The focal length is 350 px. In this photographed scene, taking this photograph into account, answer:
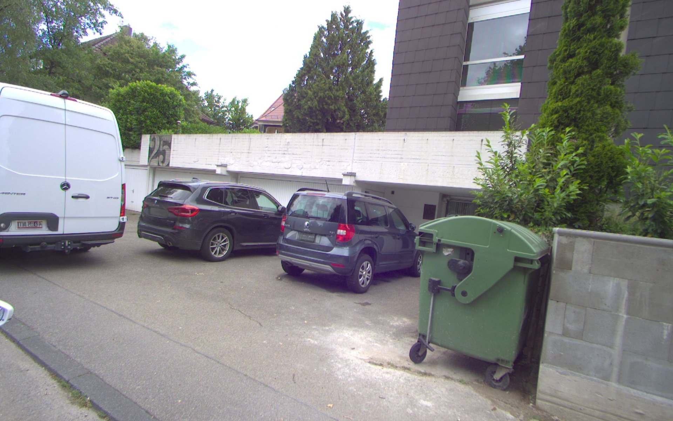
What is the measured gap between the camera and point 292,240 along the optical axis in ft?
20.0

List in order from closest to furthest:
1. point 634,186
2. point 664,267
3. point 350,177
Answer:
point 664,267 → point 634,186 → point 350,177

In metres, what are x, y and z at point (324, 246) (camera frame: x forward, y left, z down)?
(5.71, 0.22, 0.41)

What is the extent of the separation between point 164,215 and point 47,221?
1913 mm

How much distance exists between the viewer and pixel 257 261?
7.98 metres

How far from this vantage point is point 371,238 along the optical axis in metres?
6.06

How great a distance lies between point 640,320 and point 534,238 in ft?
3.44

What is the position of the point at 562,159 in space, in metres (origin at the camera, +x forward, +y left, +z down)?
(4.19, -2.72, -0.71)

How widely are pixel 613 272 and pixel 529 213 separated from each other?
1621 millimetres

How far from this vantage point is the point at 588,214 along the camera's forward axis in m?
4.25

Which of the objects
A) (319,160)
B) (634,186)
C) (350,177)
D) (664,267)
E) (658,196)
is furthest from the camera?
(319,160)

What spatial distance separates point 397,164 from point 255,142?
5330 millimetres

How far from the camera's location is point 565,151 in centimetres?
419

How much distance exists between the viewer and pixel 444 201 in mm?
11104

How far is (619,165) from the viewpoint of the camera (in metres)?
4.05

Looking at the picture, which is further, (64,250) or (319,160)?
(319,160)

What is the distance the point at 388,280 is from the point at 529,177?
378cm

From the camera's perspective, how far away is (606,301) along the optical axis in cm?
260

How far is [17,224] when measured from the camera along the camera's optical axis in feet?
16.0

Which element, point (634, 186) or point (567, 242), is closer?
point (567, 242)

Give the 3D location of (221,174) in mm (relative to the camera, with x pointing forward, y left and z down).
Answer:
(12535, 4211, -1580)

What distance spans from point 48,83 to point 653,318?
23.3m

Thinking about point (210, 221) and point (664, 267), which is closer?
point (664, 267)
